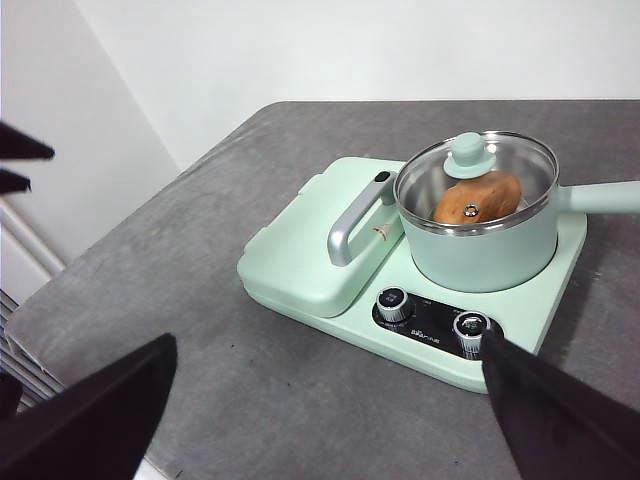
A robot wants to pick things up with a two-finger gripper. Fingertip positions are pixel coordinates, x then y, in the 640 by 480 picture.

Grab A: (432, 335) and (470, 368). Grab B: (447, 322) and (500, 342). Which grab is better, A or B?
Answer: B

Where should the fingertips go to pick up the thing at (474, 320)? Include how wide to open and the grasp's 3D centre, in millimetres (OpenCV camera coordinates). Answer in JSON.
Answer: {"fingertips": [[443, 336], [502, 329]], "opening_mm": 53, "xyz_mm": [134, 88, 420]}

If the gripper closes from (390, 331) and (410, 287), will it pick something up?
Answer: No

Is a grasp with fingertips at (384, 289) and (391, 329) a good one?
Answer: Yes

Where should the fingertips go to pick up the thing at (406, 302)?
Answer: [[377, 289], [417, 324]]

